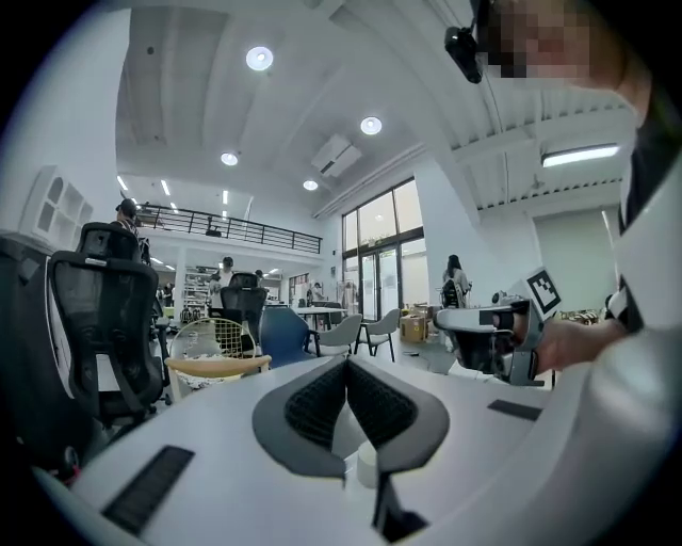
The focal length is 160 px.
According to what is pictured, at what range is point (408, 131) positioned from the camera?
11.532 feet

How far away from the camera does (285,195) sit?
6.070 m

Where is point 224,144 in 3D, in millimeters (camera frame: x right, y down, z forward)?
(-3936, -4308, 3647)

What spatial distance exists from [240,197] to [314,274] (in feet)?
14.316

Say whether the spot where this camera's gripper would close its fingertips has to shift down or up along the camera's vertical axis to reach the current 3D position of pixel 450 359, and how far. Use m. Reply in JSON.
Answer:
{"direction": "down", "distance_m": 1.115}

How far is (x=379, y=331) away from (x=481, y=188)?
3059 mm

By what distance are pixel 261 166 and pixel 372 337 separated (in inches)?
264.42

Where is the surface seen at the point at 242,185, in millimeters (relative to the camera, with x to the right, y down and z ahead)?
(-3757, -3347, 4882)

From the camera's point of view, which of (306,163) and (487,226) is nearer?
(487,226)

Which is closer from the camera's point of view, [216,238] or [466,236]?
[466,236]

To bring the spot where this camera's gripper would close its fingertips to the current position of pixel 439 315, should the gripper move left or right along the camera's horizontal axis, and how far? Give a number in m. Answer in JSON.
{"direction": "right", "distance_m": 0.119}

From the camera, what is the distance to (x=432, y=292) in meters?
3.394

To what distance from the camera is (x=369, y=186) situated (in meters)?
5.074

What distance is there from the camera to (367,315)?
16.635 ft

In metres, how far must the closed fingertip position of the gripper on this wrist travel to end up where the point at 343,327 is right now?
1.254

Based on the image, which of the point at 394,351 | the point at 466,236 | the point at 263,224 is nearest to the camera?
the point at 394,351

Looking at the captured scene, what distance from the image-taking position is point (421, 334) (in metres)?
2.813

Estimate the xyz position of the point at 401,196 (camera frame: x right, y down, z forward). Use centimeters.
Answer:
(178.0, -249.3, 461.7)

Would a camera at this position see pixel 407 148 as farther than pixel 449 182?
Yes

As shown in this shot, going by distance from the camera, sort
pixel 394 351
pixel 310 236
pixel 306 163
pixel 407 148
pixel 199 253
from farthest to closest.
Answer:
pixel 310 236 > pixel 306 163 > pixel 199 253 > pixel 407 148 > pixel 394 351

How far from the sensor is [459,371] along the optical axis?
2.341 feet

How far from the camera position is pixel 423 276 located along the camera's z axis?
392.8cm

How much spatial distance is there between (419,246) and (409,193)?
174.4 centimetres

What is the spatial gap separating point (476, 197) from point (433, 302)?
2.379 metres

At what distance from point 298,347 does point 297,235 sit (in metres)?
5.897

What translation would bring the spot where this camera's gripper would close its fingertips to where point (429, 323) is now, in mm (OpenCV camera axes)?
(1667, 887, 2771)

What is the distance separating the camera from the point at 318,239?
23.187ft
